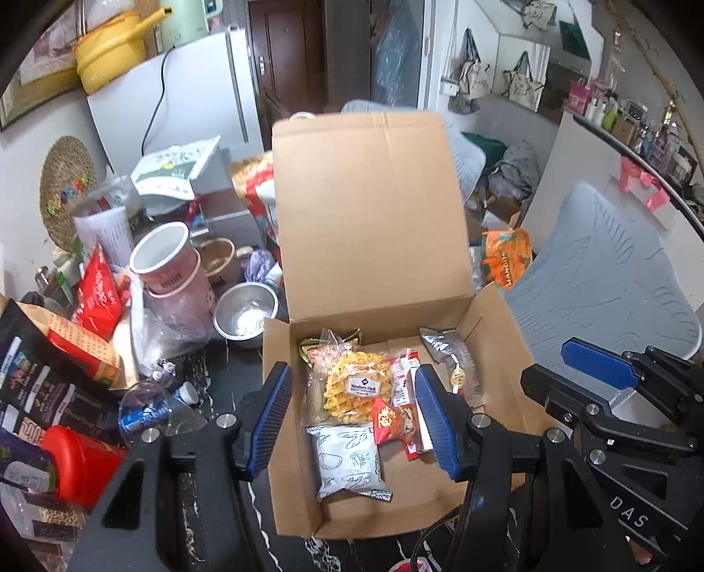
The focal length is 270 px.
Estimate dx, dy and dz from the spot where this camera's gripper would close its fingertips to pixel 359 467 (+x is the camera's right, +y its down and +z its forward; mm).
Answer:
(9, 140, 107)

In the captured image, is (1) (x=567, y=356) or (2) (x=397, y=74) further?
(2) (x=397, y=74)

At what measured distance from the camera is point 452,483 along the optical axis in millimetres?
255

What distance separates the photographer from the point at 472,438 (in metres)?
0.07

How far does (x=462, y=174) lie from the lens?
381 millimetres

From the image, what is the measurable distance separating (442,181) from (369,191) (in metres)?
0.09

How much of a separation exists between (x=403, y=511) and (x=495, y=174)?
6.269ft

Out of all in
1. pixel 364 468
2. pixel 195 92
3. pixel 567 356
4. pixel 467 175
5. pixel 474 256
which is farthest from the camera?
pixel 474 256

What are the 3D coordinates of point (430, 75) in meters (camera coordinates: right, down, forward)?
(0.482, -1.354, 1.175)

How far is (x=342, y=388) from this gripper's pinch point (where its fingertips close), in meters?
0.15

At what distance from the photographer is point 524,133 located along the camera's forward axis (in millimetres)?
1336

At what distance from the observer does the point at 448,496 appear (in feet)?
0.80

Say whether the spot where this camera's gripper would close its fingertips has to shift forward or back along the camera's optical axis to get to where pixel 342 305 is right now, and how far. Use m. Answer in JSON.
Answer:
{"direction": "forward", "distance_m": 0.170}

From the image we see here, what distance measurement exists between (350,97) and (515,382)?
3054 millimetres

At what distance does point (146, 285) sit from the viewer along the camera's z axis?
25.9cm

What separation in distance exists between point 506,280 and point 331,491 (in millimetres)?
1261

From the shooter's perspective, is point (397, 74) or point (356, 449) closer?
point (356, 449)

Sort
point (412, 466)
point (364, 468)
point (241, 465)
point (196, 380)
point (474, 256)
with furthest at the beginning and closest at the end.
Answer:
point (474, 256)
point (196, 380)
point (412, 466)
point (364, 468)
point (241, 465)

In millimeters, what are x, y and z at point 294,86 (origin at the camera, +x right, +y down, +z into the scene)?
(-713, -2673, 2597)

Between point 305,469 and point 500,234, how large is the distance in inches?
53.91

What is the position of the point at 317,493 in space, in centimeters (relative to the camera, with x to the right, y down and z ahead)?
(-3.7, 21.4, 23.7)

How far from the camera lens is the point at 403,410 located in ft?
0.91

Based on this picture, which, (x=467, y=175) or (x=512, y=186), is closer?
(x=467, y=175)

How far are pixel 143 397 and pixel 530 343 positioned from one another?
0.73 meters

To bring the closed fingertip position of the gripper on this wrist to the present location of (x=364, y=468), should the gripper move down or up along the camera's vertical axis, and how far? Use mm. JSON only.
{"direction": "down", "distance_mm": 141}

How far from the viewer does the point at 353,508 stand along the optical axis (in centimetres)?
24.1

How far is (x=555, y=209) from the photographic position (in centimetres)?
112.7
